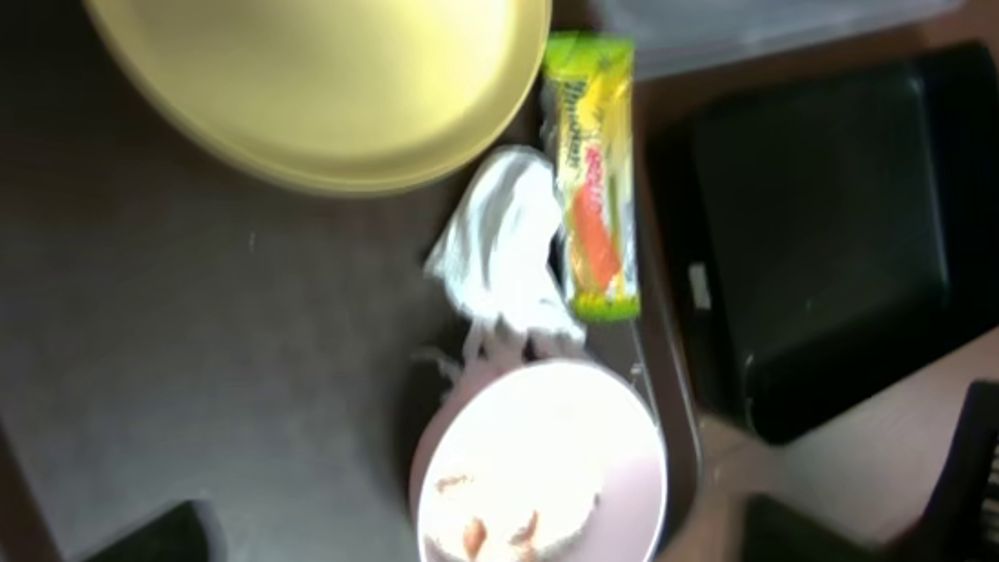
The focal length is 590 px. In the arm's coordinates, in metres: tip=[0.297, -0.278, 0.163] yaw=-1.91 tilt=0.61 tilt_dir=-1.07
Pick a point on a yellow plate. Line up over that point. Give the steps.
Yellow plate: pixel (343, 88)
Going straight down, the gripper lands at: (294, 392)
Gap right in the image ≈ 0.019 m
Gap up in the image ≈ 0.127 m
Image right, in the arm's axes = (cos(yaw), sin(yaw)) = (cos(-1.91), sin(-1.91)) = (-0.333, -0.943)
Image up, in the arm's axes = (-sin(yaw), cos(yaw)) = (0.943, -0.333)
Move = gap right × image right + gap up × image up = 0.019 × (-0.333, -0.943) + 0.127 × (0.943, -0.333) = (0.113, -0.060) m
Target = tip + move = (0.297, -0.278) + (0.113, -0.060) = (0.410, -0.338) m
Length of the move = √(0.113² + (-0.060)²) = 0.128 m
Lined up already (within 0.02 m)? 0.128 ≥ 0.02, so no
